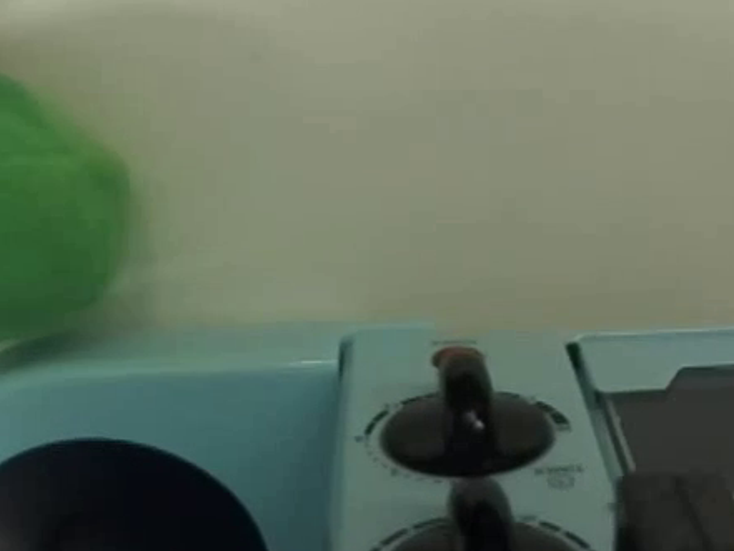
- Depth ordering question: the knobs located at [470, 433] in front of the surface at [560, 165] relative to the camera? Reply YES or NO.
- YES.
- Tell me how far into the scene the surface at [503, 486] sits, measured from the camera. Answer in cm. Round it.
- 24cm from the camera.
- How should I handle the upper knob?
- Grip its raised handle gently and turn it rather than pulling on it.
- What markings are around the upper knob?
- There is a curved dial scale with small dark marks around it.
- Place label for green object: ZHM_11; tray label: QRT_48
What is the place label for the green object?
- The place label for the green object is ZHM_11.
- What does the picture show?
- A light blue unit with dark knobs on a panel and a round dark shape at lower left sits against a pale surface, with a blurry green object at the left edge.
